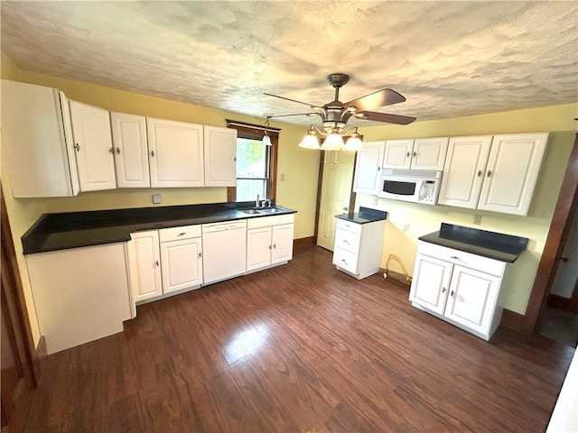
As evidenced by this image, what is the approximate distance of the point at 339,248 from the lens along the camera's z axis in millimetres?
3574

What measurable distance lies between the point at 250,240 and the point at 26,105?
7.75 ft

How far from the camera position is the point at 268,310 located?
101 inches

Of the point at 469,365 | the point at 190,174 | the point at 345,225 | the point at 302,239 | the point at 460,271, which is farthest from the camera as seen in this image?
the point at 302,239

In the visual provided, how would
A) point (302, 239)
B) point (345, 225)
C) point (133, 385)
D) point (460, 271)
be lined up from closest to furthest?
point (133, 385) < point (460, 271) < point (345, 225) < point (302, 239)

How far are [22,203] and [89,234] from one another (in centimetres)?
48

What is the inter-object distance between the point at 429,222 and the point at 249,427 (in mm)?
2983

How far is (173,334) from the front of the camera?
2.14 m

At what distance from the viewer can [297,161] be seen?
13.8ft

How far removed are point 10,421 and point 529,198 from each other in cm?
418

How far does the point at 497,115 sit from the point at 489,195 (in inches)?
34.7

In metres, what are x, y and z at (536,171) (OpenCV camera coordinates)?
(2.31, -0.42, 2.13)

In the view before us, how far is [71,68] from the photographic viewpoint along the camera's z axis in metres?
1.88

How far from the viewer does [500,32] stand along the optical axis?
1078mm

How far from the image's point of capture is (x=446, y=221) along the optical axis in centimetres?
295

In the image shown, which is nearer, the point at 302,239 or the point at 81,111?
the point at 81,111

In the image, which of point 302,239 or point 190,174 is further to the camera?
point 302,239

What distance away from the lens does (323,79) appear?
1764 mm

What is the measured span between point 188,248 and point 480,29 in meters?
2.91

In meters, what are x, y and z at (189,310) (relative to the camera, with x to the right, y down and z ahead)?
(-1.09, 1.03, 2.49)

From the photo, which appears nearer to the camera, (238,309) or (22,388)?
(22,388)

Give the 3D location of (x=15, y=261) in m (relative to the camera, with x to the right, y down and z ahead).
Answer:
(-1.81, 0.30, 1.51)

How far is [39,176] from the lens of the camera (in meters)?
1.67
